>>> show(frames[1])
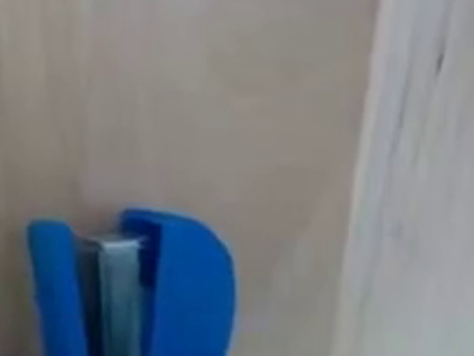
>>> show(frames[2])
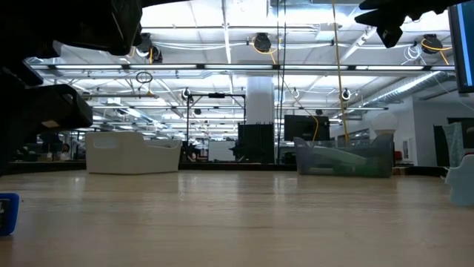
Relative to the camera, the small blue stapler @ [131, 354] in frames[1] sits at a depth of 0.078 meters.
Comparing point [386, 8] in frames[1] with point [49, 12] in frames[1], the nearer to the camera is point [49, 12] in frames[1].
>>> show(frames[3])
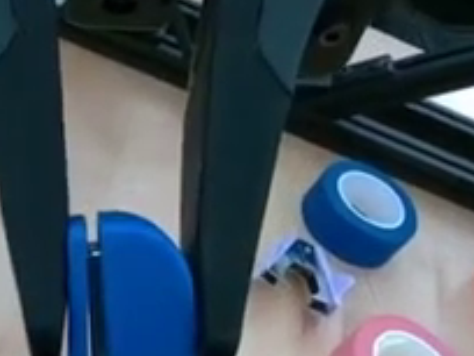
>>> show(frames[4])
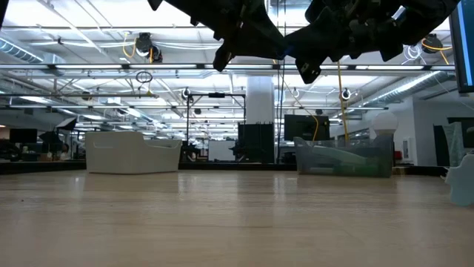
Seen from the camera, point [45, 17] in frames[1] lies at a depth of 0.098 meters.
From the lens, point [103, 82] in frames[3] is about 0.463 meters away.
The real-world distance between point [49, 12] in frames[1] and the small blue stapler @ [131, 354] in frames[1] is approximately 0.047 meters.
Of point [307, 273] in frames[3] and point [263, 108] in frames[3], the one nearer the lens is point [263, 108] in frames[3].
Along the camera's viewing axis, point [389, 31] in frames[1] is 0.123 meters out.
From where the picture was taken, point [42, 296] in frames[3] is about 0.090 meters away.
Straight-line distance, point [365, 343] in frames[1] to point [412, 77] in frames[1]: 0.041 meters.
